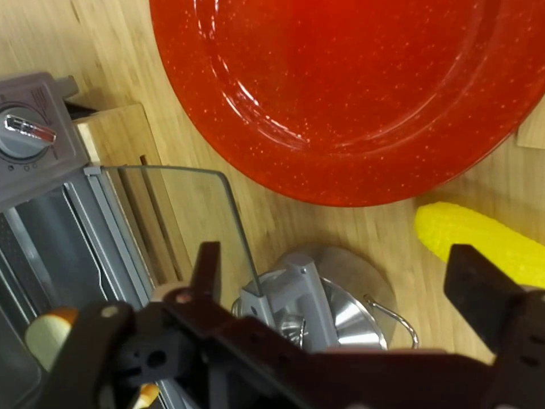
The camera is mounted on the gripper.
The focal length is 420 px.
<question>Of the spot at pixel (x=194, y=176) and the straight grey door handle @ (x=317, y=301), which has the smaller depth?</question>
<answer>Should be the straight grey door handle @ (x=317, y=301).</answer>
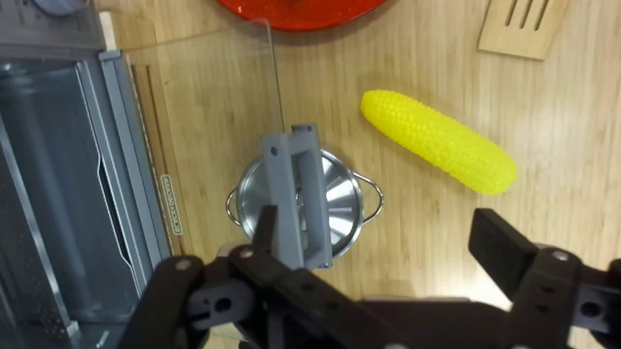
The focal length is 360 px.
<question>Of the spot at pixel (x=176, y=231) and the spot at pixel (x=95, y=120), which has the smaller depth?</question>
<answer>Should be the spot at pixel (x=95, y=120).</answer>
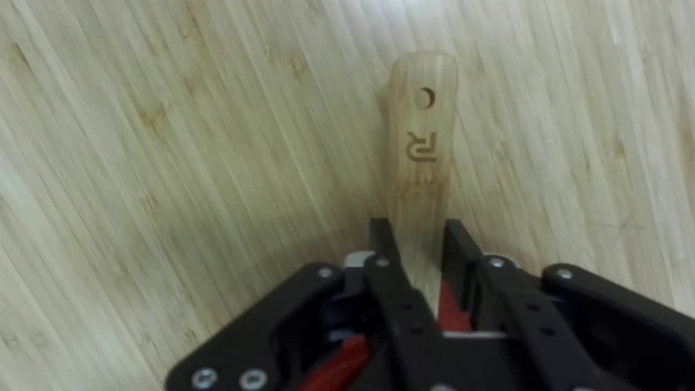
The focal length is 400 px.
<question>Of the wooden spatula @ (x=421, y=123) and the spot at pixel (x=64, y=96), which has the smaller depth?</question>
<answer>Should be the wooden spatula @ (x=421, y=123).</answer>
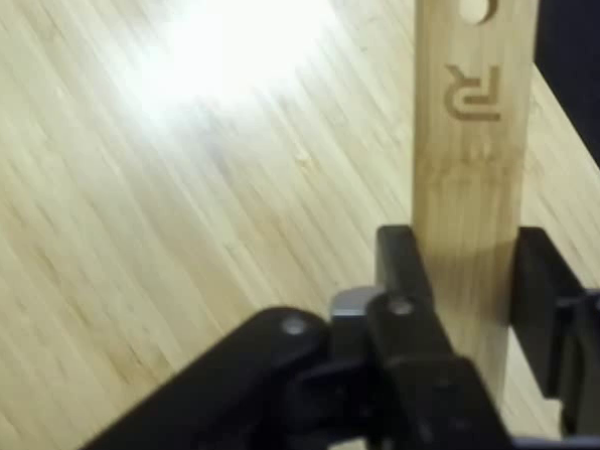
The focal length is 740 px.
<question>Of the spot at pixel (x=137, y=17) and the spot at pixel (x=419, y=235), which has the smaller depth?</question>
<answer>Should be the spot at pixel (x=419, y=235).</answer>
